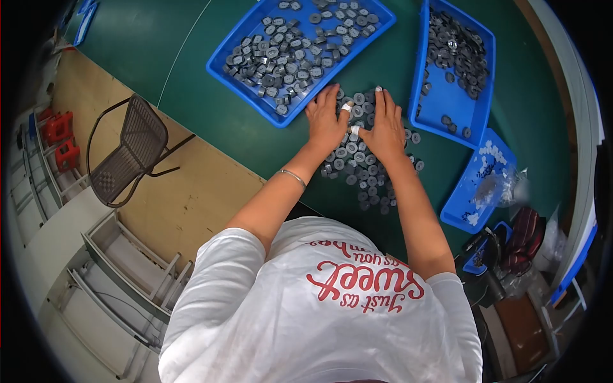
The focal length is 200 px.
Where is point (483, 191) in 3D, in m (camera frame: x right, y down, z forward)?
(0.599, 0.009, 0.483)

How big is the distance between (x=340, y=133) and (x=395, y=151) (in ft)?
0.38

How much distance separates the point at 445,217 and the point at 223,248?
2.014 feet

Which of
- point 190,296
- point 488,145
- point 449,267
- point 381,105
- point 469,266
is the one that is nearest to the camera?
point 190,296

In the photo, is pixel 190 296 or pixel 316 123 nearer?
pixel 190 296

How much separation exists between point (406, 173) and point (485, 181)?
16.96 inches

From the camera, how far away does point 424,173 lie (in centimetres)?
47.9

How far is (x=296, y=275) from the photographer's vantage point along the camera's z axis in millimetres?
204

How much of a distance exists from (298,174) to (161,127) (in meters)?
0.94

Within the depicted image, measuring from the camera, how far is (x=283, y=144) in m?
0.47

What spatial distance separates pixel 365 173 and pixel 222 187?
3.944 ft

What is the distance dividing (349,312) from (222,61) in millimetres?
537

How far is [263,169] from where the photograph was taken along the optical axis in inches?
20.12

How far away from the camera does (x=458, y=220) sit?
0.54 m

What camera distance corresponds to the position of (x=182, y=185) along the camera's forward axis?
4.767ft

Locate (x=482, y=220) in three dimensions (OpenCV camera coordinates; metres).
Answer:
(0.650, 0.116, 0.524)

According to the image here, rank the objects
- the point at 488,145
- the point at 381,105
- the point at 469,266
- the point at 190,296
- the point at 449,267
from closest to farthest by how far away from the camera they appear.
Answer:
the point at 190,296 → the point at 449,267 → the point at 381,105 → the point at 488,145 → the point at 469,266

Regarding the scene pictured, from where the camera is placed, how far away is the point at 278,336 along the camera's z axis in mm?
152

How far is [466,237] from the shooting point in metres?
0.60

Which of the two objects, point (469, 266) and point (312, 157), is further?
point (469, 266)

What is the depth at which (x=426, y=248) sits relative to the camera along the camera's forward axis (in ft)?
0.95

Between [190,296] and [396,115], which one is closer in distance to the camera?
[190,296]

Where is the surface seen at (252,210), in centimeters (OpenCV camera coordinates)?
(-9.2, 3.4, 31.1)
